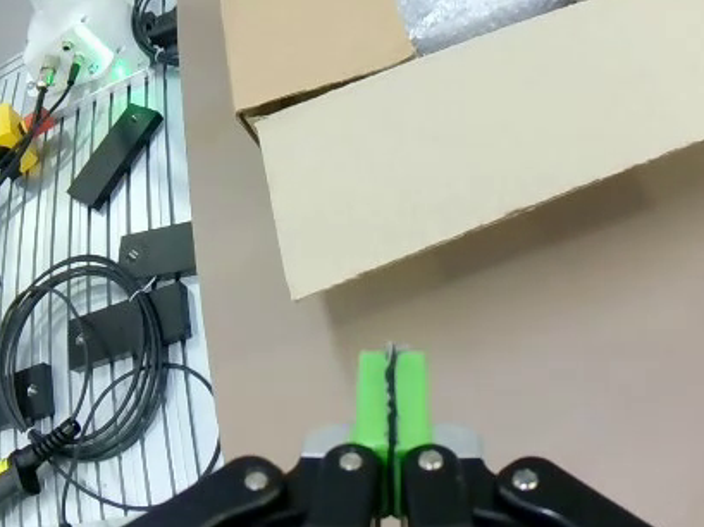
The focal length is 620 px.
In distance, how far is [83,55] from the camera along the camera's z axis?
2.583 ft

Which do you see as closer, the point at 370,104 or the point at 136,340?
the point at 370,104

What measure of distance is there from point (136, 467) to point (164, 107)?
0.46 meters

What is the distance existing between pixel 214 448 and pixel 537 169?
1.335ft

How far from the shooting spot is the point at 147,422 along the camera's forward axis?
0.58 m

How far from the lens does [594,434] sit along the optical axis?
333 millimetres

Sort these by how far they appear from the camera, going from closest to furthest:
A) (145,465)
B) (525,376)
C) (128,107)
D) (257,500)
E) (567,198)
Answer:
(257,500)
(525,376)
(567,198)
(145,465)
(128,107)

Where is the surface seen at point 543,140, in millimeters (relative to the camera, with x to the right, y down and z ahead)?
(100, -63, 305)

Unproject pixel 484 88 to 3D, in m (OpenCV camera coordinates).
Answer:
(0.075, -0.098, 0.331)

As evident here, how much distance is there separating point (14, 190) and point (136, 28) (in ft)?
0.96

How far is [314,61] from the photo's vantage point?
1.227 ft

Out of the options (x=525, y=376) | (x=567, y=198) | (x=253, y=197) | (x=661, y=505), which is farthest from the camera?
(x=253, y=197)

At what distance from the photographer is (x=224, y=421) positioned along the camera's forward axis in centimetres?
40.2

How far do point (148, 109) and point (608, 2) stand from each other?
60.2cm

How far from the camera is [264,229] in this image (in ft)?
1.50

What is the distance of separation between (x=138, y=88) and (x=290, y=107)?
0.52m

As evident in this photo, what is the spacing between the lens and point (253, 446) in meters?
0.39

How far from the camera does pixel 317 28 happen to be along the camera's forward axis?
0.39 meters

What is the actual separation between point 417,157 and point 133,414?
415 millimetres

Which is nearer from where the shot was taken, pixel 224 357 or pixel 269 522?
pixel 269 522

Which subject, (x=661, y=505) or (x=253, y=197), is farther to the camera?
(x=253, y=197)

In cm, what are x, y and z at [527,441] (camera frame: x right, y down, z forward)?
(10.3, 10.6, 34.4)

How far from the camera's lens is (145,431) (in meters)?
0.58
